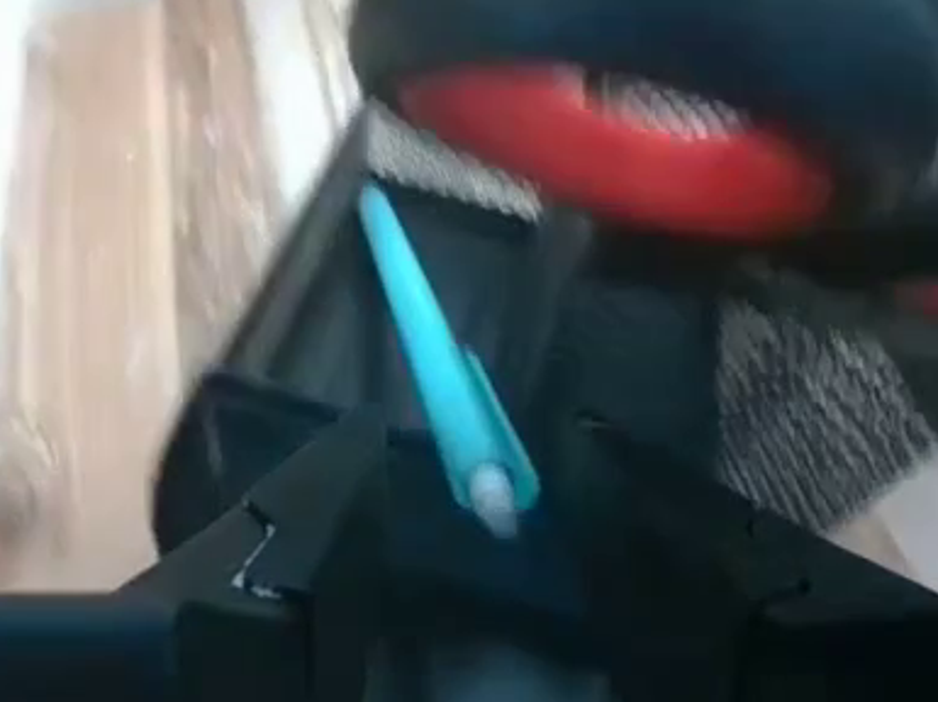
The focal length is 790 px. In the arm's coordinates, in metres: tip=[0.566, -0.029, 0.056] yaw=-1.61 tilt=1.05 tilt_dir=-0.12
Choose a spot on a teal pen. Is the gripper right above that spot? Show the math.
Teal pen: pixel (434, 354)
Going straight down, the gripper lands at: (478, 432)
Offset right in the image ≈ -0.003 m
Offset up in the image ≈ 0.024 m
Image right, in the arm's axes = (cos(yaw), sin(yaw)) = (cos(-1.61), sin(-1.61)) = (-0.039, -0.999)
Image up, in the arm's axes = (-sin(yaw), cos(yaw)) = (0.999, -0.039)
Move = offset right · image right + offset up · image up = -0.003 · (-0.039, -0.999) + 0.024 · (0.999, -0.039) = (0.024, 0.002) m
New position = tip + move = (0.566, -0.029) + (0.024, 0.002) = (0.590, -0.027) m
Length of the move = √(0.024² + 0.002²) = 0.024 m
Lined up (within 0.02 m)? 0.024 ≥ 0.02, so no
